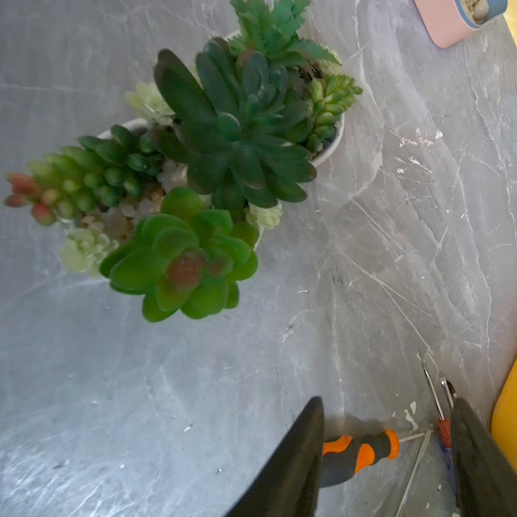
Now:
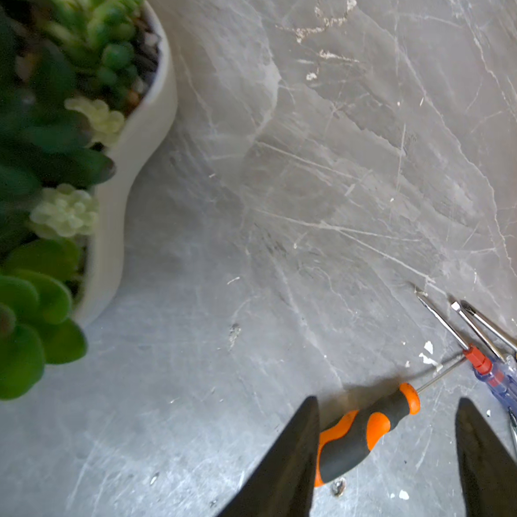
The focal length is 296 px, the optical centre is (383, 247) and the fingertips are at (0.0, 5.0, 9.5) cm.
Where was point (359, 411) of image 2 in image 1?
[353, 437]
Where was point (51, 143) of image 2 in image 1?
[288, 174]
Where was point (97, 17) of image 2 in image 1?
[329, 110]
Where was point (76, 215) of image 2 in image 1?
[271, 216]
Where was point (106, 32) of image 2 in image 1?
[329, 119]
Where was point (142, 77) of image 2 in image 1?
[323, 144]
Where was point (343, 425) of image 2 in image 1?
[341, 443]
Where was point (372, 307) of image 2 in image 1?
[384, 354]
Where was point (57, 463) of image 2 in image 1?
[132, 382]
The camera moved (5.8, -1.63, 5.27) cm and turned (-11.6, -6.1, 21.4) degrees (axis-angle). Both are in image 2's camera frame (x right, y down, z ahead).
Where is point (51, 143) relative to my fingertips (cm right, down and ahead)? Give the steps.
Same point in image 1: (288, 174)
Lens distortion: small
Corrected for the turn = (288, 174) rotated by (11.6, 6.1, -21.4) degrees = (285, 148)
Parallax in x = 285 − 51 = 234 px
Pixels from centre = 285 − 383 = -98 px
Depth = (focal length × move right − pixels from centre × move ahead) ÷ parallax = (296 × 5.8 − (-98) × 5.27) ÷ 234 = (1716.8 − (-516.46)) ÷ 234 = 2233.26 ÷ 234 = 9.5 cm
Right of the camera ≈ -10.7 cm
Down from the camera ≈ -3.1 cm
Offset = (right, down, depth) − fingertips = (-10.7, -3.1, 9.5) − (0.0, 5.0, 9.5) = (-10.7, -8.1, 0.0) cm
Between the fingers? no
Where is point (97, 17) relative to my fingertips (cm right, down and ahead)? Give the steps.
Same point in image 1: (329, 110)
Lens distortion: small
Corrected for the turn = (329, 110) rotated by (11.6, 6.1, -21.4) degrees = (294, 62)
Parallax in x = 294 − 97 = 197 px
Pixels from centre = 294 − 383 = -89 px
Depth = (focal length × move right − pixels from centre × move ahead) ÷ parallax = (296 × 5.8 − (-89) × 5.27) ÷ 197 = (1716.8 − (-469.03)) ÷ 197 = 2185.83 ÷ 197 = 11.1 cm
Right of the camera ≈ -10.8 cm
Down from the camera ≈ -8.1 cm
Offset = (right, down, depth) − fingertips = (-10.8, -8.1, 11.1) − (0.0, 5.0, 9.5) = (-10.8, -13.1, 1.6) cm
Between the fingers? no
